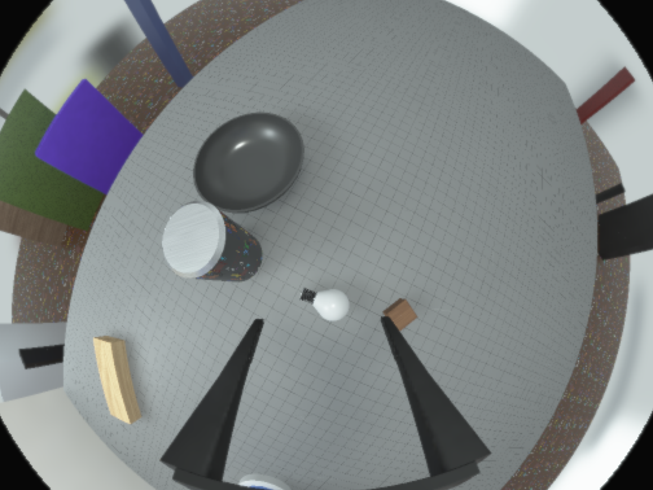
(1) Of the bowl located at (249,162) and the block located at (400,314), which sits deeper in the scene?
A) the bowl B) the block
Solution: A)
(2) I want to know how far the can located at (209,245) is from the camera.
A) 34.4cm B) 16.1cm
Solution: B)
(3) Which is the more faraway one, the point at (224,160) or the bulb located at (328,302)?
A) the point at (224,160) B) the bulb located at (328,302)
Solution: A)
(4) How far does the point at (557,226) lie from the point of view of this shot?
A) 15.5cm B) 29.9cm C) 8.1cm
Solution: B)
